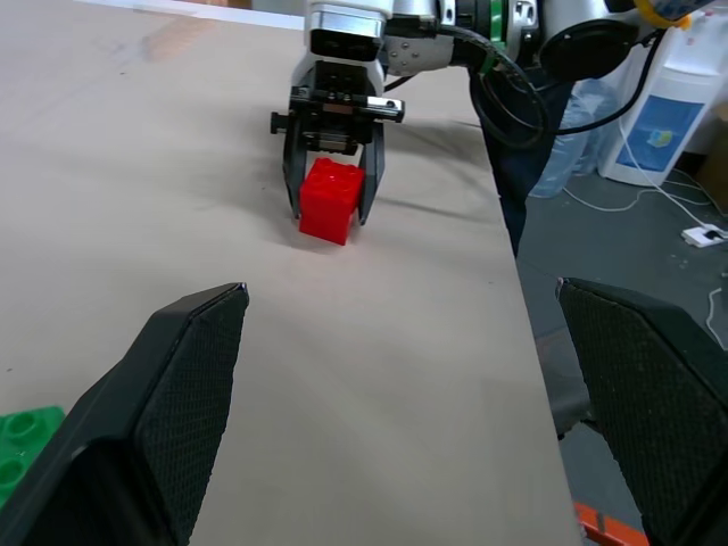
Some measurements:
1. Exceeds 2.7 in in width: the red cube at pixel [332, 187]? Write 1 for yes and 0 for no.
0
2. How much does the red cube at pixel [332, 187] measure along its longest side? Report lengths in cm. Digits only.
4.7
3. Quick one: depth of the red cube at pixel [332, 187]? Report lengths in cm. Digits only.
26.7
